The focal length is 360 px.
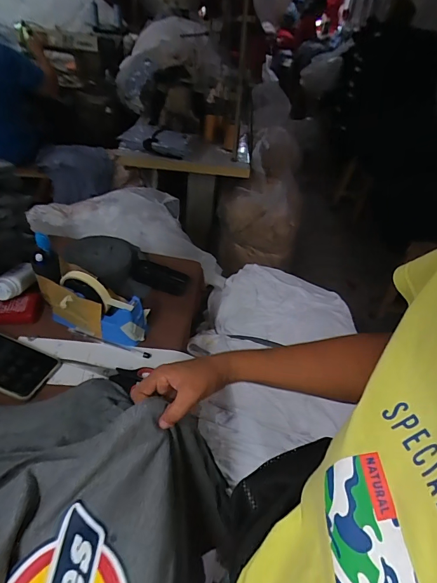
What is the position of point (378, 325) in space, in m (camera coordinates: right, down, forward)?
(0.791, 0.168, 1.758)

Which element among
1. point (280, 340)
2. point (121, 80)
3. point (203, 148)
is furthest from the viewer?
point (121, 80)

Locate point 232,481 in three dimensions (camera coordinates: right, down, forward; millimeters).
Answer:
(26, 340, 637)

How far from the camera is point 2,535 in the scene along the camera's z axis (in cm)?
34.2

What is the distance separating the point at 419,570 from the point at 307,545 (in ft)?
0.36

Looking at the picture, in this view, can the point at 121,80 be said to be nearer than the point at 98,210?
No

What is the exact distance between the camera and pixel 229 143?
1.36 meters

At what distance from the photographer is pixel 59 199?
5.802 ft

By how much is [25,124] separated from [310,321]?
1686 mm

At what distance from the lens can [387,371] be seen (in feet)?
0.76

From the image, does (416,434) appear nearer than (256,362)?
Yes

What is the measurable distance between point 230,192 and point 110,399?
3.504 feet

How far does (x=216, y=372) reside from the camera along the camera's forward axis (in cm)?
42.0

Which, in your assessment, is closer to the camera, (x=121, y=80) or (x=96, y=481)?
(x=96, y=481)

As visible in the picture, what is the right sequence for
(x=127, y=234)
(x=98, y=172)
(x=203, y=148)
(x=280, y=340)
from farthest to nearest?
1. (x=98, y=172)
2. (x=203, y=148)
3. (x=127, y=234)
4. (x=280, y=340)

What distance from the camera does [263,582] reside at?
0.27 meters

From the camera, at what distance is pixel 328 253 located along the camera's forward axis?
1982 mm

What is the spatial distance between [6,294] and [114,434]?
0.33 metres

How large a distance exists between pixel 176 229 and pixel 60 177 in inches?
40.34

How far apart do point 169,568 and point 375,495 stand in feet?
0.91

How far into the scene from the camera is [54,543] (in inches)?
13.56

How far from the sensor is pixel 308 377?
1.390ft

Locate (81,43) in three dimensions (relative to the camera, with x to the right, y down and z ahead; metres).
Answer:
(-0.664, -1.204, 1.730)
